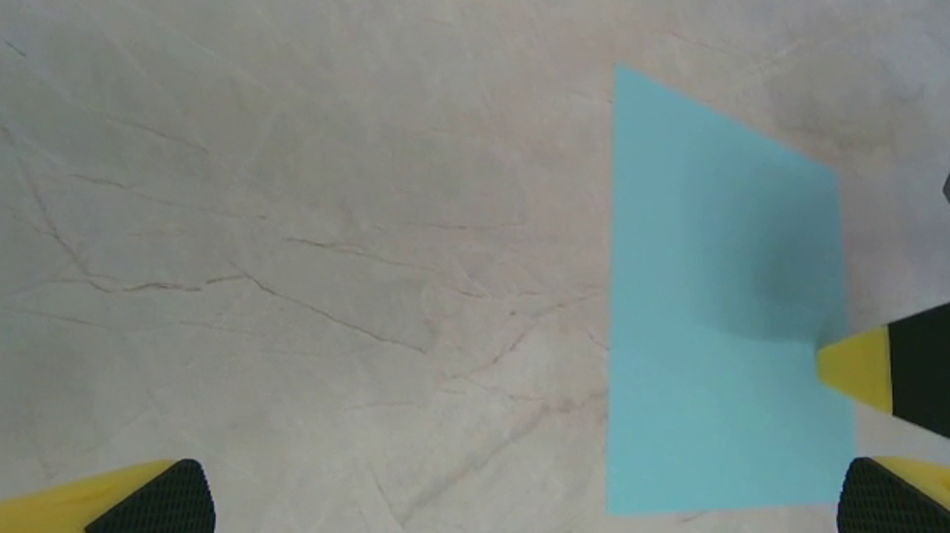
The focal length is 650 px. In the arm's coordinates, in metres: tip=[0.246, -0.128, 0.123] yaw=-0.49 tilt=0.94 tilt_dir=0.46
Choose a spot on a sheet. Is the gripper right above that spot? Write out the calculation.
Sheet: pixel (725, 328)
Spot straight below the gripper: (275, 459)
Gap right in the image ≈ 0.203 m
Gap up in the image ≈ 0.051 m
Image right, in the arm's axes = (cos(yaw), sin(yaw)) = (cos(-0.49), sin(-0.49)) = (0.882, -0.471)
Image up, in the arm's axes = (-sin(yaw), cos(yaw)) = (0.471, 0.882)
Move = gap right · image right + gap up · image up = 0.203 · (0.882, -0.471) + 0.051 · (0.471, 0.882) = (0.203, -0.051) m
Target = tip + move = (0.246, -0.128) + (0.203, -0.051) = (0.449, -0.179) m
Distance to move = √(0.203² + (-0.051)²) = 0.209 m
Lined up (within 0.02 m)? 0.209 ≥ 0.02, so no
